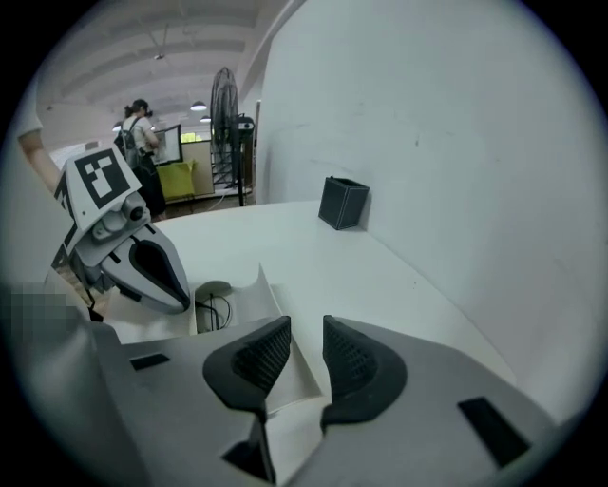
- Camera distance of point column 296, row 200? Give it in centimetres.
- 78.0 cm from the camera.
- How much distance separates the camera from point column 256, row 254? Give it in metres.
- It's roughly 0.287 m from the lens.
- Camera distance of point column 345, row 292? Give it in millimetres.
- Estimated at 241 mm.
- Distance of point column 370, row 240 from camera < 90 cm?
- yes
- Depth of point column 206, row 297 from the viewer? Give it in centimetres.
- Maybe 18.9 cm.
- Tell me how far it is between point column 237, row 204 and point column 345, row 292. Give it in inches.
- Close to 88.4 in.
